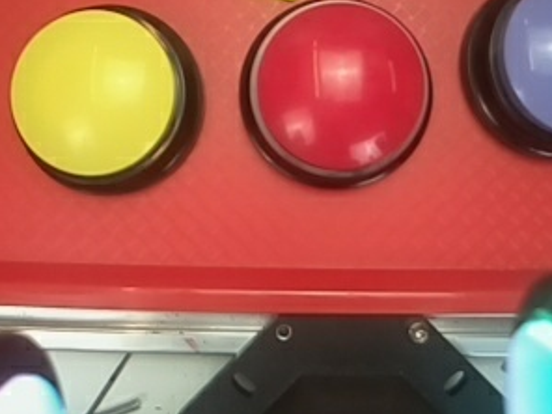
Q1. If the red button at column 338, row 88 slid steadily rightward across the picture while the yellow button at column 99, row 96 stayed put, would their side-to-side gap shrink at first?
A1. no

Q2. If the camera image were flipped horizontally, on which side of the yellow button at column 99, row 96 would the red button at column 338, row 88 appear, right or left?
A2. left

